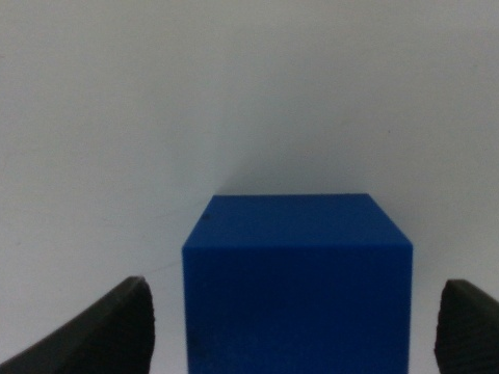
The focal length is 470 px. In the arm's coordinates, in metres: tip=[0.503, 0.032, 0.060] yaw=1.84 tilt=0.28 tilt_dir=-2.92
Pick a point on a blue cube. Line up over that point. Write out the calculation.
Blue cube: pixel (297, 291)
Spot straight below the gripper: (293, 316)
Offset right in the picture ≈ 0.000 m
Offset up in the picture ≈ 0.009 m
Picture right, in the arm's axes = (cos(yaw), sin(yaw)) = (cos(1.84), sin(1.84)) = (-0.266, 0.964)
Picture up, in the arm's axes = (-sin(yaw), cos(yaw)) = (-0.964, -0.266)
Move = offset right × picture right + offset up × picture up = 0.000 × (-0.266, 0.964) + 0.009 × (-0.964, -0.266) = (-0.009, -0.002) m
Target = tip + move = (0.503, 0.032) + (-0.009, -0.002) = (0.494, 0.030) m
Distance to move = √((-0.009)² + (-0.002)²) = 0.009 m
Lined up before the move (within 0.02 m)? 0.009 < 0.02, so yes
